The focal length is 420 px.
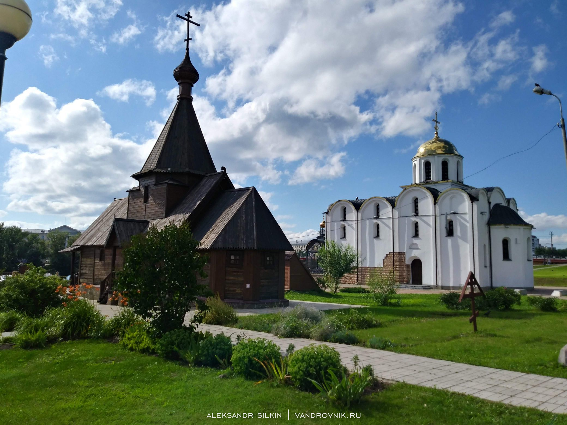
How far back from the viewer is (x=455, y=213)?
32500 mm

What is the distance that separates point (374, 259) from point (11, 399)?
109ft

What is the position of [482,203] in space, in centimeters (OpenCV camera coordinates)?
(1526, -72, 3234)

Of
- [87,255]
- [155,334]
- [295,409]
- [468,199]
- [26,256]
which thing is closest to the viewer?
[295,409]

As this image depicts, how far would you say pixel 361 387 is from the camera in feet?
19.0

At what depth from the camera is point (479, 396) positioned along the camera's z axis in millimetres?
6141

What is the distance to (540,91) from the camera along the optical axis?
12.7 metres

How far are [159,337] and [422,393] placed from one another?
5.89 meters

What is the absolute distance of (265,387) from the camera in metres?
6.57

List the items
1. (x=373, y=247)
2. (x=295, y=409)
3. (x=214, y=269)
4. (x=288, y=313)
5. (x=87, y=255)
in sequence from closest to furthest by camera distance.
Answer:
(x=295, y=409)
(x=288, y=313)
(x=214, y=269)
(x=87, y=255)
(x=373, y=247)

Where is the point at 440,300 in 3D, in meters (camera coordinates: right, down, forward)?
(6.95, 3.89, 18.72)

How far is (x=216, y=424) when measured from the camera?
521cm

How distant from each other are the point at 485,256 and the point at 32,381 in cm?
3147

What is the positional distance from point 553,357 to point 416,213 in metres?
27.5

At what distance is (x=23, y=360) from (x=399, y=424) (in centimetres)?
746

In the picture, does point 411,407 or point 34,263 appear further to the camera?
point 34,263

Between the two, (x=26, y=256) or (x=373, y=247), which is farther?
(x=26, y=256)

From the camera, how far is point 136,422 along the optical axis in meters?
5.35

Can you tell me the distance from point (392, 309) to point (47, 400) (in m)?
14.6

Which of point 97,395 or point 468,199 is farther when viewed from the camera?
point 468,199

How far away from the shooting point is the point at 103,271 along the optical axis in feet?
76.6

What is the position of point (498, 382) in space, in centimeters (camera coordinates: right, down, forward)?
(349, 277, 686)

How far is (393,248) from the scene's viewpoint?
1419 inches
